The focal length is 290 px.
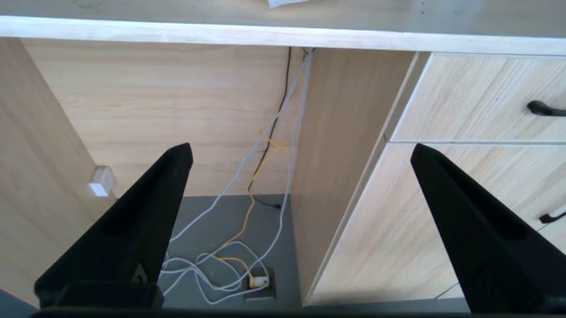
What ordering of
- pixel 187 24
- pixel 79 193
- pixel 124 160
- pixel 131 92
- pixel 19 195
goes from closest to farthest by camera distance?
pixel 187 24
pixel 19 195
pixel 131 92
pixel 79 193
pixel 124 160

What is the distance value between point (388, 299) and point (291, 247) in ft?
1.24

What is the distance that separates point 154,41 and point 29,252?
83.5cm

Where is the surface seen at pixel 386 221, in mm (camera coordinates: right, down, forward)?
(195, 103, 563)

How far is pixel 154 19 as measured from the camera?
258mm

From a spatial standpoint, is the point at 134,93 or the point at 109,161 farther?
the point at 109,161

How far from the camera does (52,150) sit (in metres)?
0.85

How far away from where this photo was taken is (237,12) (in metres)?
0.28

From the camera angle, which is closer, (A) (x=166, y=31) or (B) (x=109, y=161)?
(A) (x=166, y=31)

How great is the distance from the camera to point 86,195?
100.9 cm

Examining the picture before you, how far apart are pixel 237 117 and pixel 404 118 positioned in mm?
678

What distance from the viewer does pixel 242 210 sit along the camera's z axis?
1.23m

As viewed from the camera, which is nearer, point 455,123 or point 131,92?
point 455,123

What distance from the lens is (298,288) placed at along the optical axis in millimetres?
1062

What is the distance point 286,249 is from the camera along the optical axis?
113.8 cm

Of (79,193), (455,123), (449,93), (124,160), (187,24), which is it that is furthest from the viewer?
(124,160)

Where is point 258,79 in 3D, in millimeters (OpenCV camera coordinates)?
(-73, -256, 866)

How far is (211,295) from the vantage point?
103.1 centimetres

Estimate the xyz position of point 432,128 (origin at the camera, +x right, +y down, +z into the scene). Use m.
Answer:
(0.191, -0.050, 0.381)

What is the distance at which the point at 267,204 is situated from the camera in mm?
1251

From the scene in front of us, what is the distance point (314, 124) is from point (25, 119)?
2.437ft

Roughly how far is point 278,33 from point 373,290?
2.688 ft

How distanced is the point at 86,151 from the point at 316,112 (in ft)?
2.63
